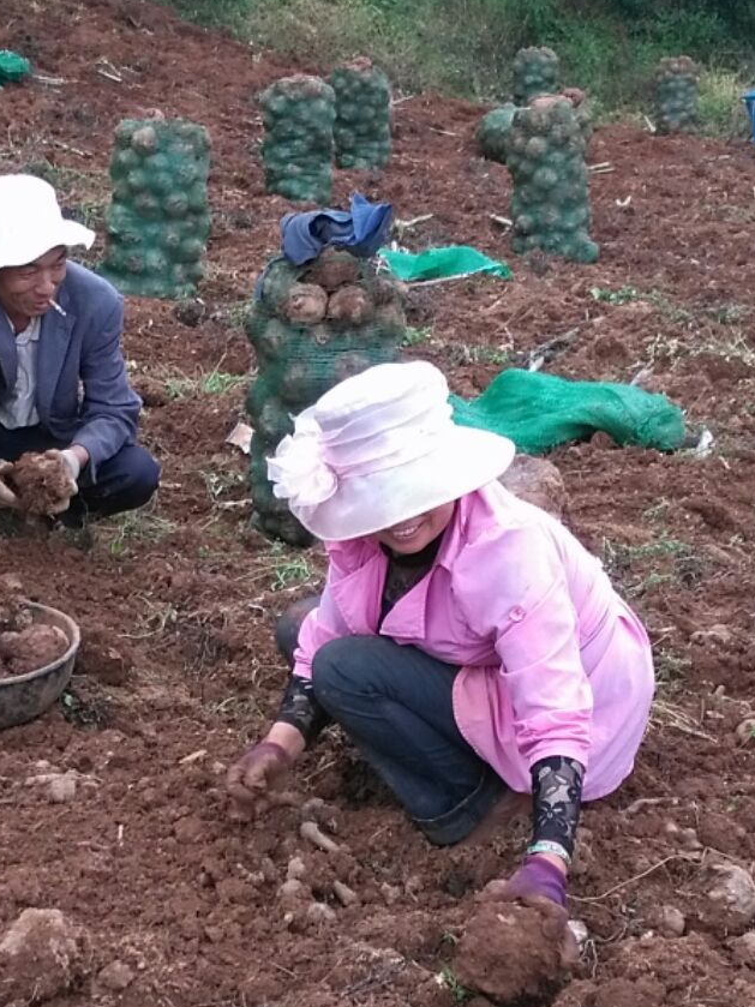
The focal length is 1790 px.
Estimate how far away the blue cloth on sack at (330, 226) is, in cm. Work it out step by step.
Opposite edges: (280, 235), (393, 221)
Physical span ≈ 29.9 cm
Apparent span = √((393 - 280)² + (235 - 221)²) = 114 px
Depth = focal length × physical span / apparent span = 1790 × 29.9 / 114 = 469.5 cm
